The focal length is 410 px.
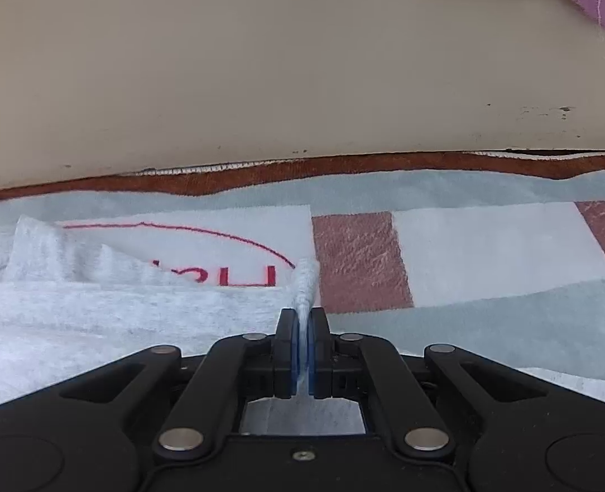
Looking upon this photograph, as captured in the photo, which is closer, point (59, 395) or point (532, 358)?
point (59, 395)

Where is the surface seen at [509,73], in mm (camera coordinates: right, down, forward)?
(128, -104, 217)

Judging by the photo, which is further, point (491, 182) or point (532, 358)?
point (491, 182)

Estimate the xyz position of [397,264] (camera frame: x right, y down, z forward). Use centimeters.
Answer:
(4.7, 1.0, 20.4)

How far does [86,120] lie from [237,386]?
21.0 cm

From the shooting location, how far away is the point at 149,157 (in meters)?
0.25

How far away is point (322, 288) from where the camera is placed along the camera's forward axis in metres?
0.20

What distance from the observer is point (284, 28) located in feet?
0.63

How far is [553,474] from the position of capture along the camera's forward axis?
0.147 ft

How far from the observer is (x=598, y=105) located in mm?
234

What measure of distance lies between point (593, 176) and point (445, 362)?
0.835ft

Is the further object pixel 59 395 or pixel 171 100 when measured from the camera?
pixel 171 100

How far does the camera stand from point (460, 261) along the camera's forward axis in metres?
0.20

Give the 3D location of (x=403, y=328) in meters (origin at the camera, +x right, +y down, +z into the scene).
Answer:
(0.045, 0.037, 0.181)

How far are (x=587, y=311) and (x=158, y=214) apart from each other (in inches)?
9.62

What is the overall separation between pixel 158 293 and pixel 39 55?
15.5 cm

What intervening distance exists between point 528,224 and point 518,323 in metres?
0.07

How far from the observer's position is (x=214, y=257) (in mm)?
209

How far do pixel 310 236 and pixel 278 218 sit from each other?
0.02 m

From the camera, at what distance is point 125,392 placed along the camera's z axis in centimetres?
6.9

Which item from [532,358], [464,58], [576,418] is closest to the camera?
[576,418]

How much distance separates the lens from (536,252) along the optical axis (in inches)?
8.10

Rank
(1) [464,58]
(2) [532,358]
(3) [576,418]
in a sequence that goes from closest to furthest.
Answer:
(3) [576,418] → (2) [532,358] → (1) [464,58]
